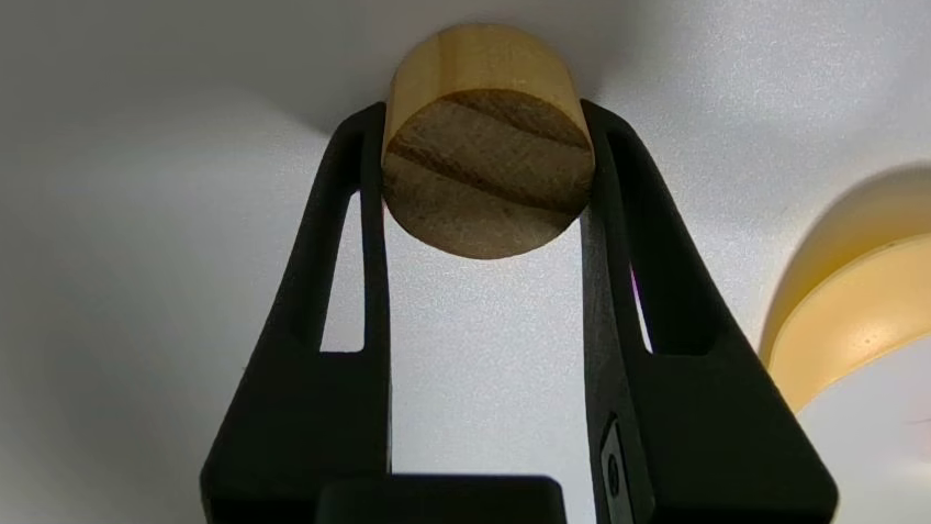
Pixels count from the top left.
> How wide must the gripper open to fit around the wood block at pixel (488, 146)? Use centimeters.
2.7 cm
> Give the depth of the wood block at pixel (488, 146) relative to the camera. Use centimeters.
9.4 cm
